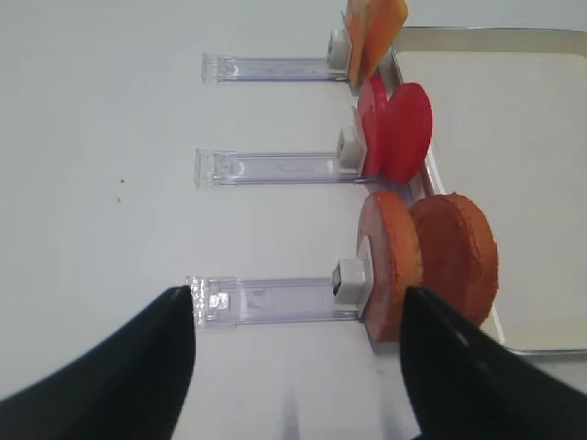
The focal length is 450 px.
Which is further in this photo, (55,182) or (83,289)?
(55,182)

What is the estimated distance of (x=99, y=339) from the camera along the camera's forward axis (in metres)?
0.310

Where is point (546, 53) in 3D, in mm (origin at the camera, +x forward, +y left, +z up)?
(520, -289, 167)

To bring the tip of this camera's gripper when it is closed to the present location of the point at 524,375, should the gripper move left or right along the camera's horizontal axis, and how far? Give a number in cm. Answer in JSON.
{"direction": "right", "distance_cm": 3.7}

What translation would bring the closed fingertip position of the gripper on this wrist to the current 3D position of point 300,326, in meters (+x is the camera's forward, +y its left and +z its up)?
(0.201, -0.003, -0.063)

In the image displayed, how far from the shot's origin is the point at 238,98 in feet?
1.505

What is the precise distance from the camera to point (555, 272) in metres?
0.361

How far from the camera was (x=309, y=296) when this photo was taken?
0.336 m

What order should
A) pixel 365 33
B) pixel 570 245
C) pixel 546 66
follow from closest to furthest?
1. pixel 570 245
2. pixel 365 33
3. pixel 546 66

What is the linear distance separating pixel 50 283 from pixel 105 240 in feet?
0.158

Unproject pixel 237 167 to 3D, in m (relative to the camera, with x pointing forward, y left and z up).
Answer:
(0.406, 0.052, 0.029)

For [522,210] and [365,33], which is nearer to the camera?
[522,210]

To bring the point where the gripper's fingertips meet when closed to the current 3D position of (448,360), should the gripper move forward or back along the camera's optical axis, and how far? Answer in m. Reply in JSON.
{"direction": "back", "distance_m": 0.033}

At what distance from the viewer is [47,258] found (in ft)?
1.132

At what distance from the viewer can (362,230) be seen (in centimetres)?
31.6

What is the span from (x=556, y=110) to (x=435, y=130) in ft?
0.436

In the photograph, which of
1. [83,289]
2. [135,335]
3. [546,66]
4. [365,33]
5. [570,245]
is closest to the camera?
[135,335]

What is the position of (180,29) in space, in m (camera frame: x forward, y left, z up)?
(0.520, 0.131, 0.195)

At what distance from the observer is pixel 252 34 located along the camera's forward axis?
0.523 m

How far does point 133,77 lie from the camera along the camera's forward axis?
46.9cm

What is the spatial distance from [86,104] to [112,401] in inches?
16.89

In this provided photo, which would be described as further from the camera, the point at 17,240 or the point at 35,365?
the point at 17,240

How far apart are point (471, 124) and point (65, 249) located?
0.387 metres

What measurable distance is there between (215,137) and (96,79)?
149mm

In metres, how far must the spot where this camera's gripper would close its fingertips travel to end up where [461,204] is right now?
0.187

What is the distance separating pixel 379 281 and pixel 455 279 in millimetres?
45

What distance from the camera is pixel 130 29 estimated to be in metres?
0.516
